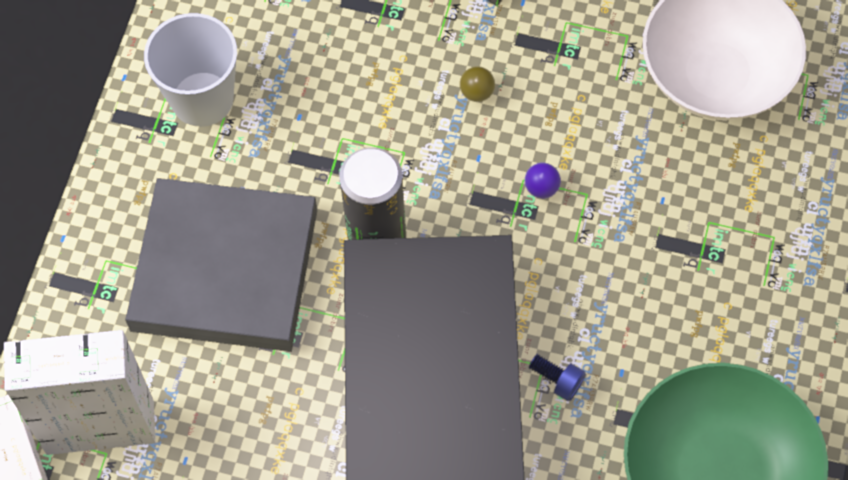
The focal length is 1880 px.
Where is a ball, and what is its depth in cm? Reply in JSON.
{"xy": [542, 180], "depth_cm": 168.7}
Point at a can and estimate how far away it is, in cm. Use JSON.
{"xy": [373, 195], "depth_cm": 157.0}
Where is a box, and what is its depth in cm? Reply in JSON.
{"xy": [80, 392], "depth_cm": 149.5}
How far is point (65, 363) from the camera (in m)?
1.48
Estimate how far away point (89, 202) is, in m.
1.72
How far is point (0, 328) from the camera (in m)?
2.33
